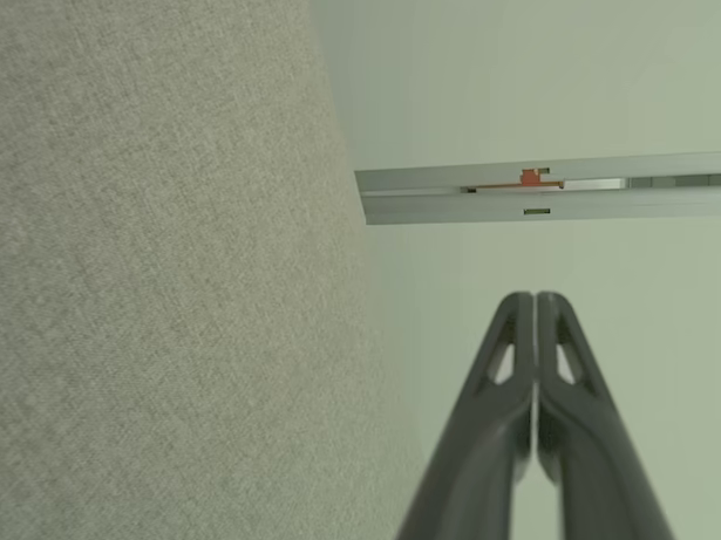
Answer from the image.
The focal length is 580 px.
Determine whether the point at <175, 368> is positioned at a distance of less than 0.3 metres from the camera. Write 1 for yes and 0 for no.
1
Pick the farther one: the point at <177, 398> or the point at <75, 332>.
the point at <177, 398>
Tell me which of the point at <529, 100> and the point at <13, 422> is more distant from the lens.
the point at <529, 100>
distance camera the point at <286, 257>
0.32 metres
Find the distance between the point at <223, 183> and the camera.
0.27 metres
